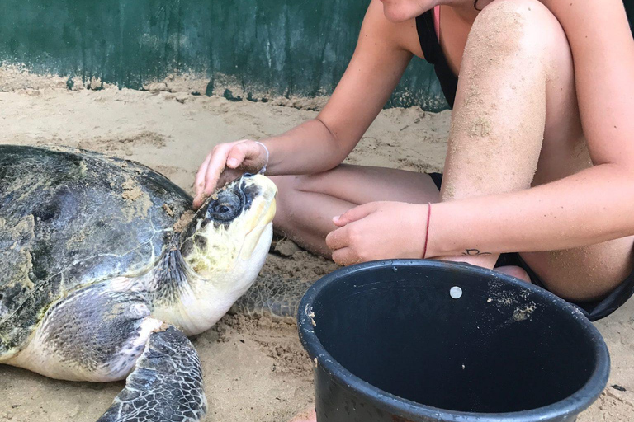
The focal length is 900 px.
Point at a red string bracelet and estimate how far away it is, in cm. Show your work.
Position in the image: (428, 227)
Edges: (423, 259), (430, 202)
Span in pixels = √((430 - 423)² + (259 - 202)²) = 57 px
Actual span ≈ 6.0 cm
Distance = focal length × actual span / span in pixels = 900 × 6.0 / 57 = 94.7 cm
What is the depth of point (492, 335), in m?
0.887
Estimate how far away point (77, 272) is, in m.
1.059
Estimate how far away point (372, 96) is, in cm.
128.2
